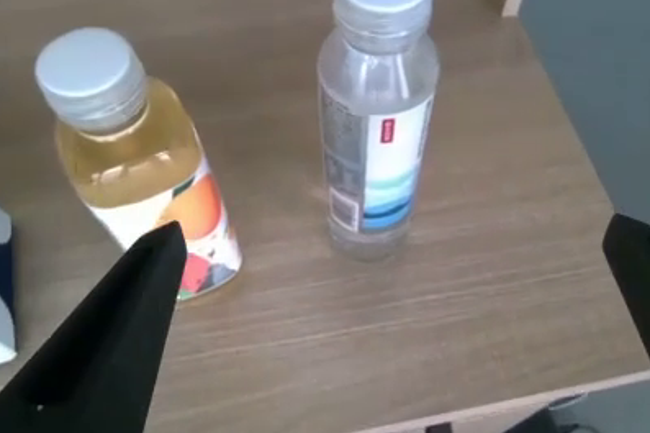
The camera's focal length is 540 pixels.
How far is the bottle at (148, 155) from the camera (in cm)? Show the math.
Physical size: about 6.1 cm
Edges: (77, 192), (196, 132)
Apparent size = sqrt((196 - 77)^2 + (192 - 132)^2) = 133 px
Depth = focal length * physical size / apparent size = 540 * 6.1 / 133 = 24.8 cm
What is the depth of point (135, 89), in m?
0.220
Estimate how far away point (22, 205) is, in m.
0.393
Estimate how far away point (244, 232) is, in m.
0.393
